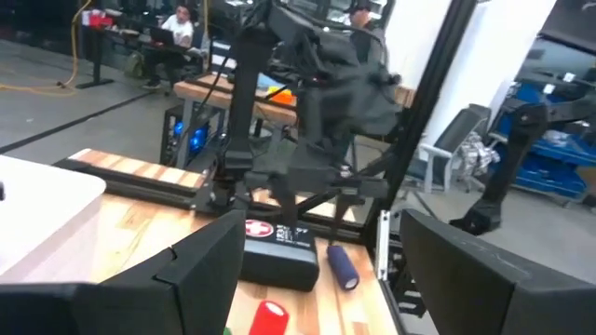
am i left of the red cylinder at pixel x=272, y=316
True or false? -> False.
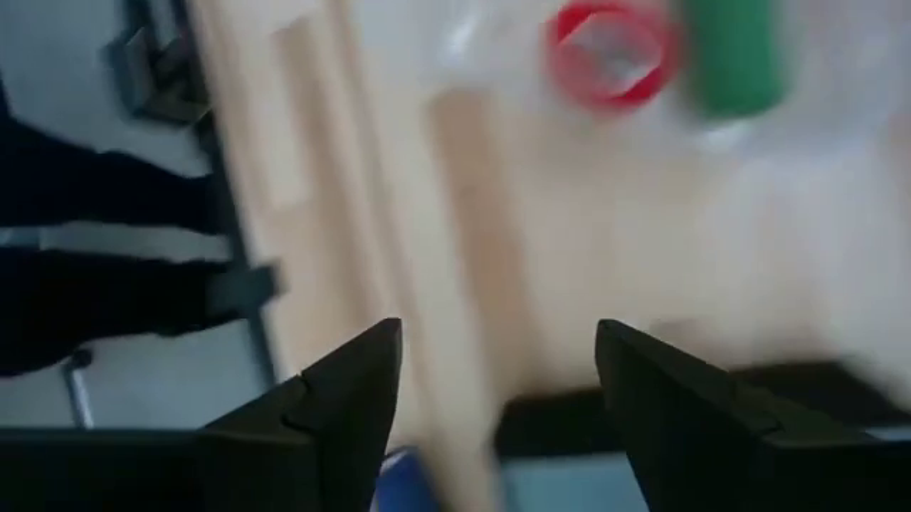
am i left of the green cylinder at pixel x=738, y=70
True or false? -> True.
